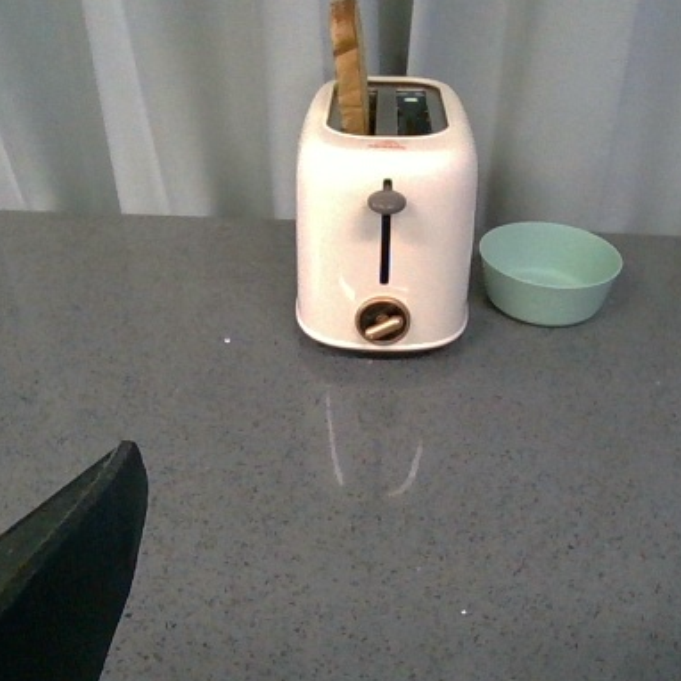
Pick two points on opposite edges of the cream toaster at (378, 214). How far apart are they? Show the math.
Physical span ≈ 12.3 cm
Edge pixels: (296, 214), (473, 214)
Span in pixels = 473 - 296 = 177 px
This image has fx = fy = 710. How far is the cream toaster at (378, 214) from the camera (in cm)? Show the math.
Depth = focal length × physical span / span in pixels = 710 × 12.3 / 177 = 49.3 cm
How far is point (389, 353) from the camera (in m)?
0.56
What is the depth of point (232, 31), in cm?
68.7
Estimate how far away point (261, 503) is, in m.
0.42
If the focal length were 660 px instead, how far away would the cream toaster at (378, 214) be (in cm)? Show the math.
Depth = focal length × physical span / span in pixels = 660 × 12.3 / 177 = 45.9 cm
